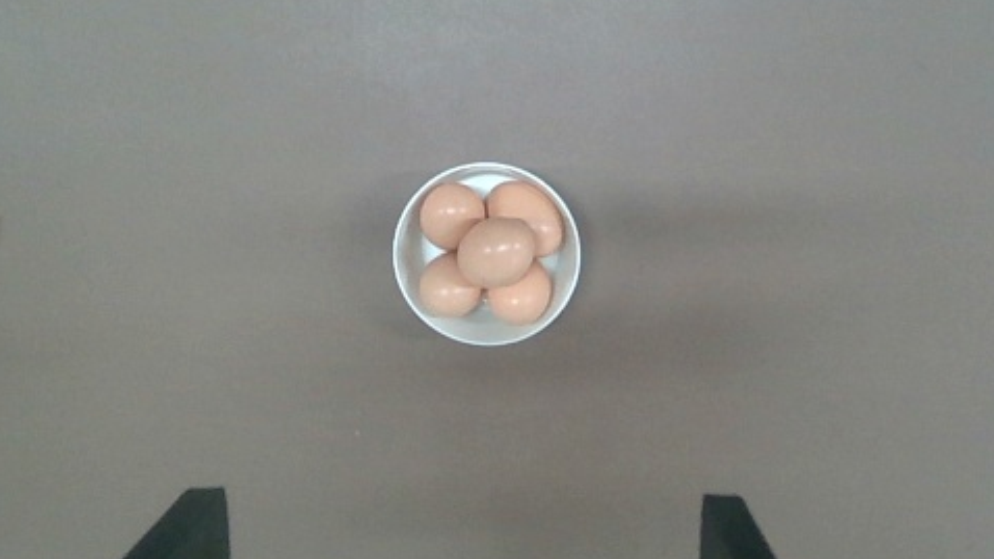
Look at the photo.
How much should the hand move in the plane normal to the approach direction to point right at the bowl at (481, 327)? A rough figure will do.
1 in to the left, 2 in down
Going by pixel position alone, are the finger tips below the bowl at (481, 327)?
yes
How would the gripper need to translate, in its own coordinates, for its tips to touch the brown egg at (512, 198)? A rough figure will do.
0 in to the right, 1 in up, 14 in forward
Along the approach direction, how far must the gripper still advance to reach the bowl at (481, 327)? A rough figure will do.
14 in
